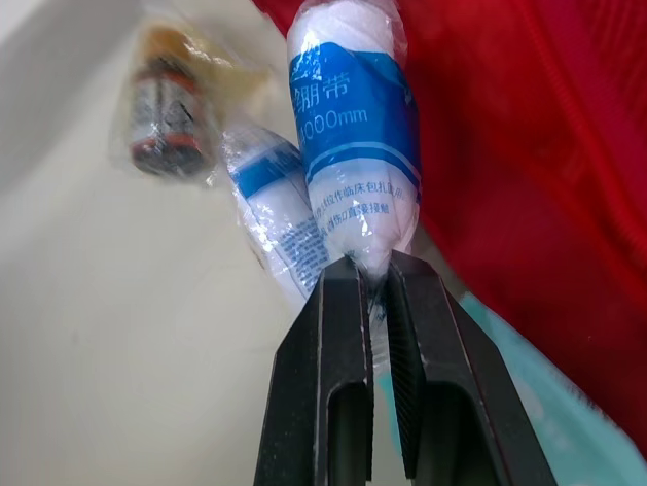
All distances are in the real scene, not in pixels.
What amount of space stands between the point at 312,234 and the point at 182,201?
76 millimetres

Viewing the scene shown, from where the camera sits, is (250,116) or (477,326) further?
(250,116)

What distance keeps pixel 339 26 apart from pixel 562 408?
117 millimetres

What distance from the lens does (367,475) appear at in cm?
6.5

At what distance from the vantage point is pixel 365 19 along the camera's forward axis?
113 millimetres

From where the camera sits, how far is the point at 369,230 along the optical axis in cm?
9.4

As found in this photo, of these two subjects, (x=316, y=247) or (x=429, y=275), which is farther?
(x=316, y=247)

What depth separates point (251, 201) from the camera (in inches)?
5.18

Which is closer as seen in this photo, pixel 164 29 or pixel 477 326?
pixel 477 326

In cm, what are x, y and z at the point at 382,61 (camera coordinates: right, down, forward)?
(1.6, -5.0, 10.9)

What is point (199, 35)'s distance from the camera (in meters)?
0.179

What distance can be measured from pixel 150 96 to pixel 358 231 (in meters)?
0.122

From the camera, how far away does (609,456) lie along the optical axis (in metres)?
0.095

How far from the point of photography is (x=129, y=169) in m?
0.181

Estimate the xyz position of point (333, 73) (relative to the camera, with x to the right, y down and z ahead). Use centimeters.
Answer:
(0.3, -4.5, 10.7)

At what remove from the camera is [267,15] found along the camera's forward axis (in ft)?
0.556

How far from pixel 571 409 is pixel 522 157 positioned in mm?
72
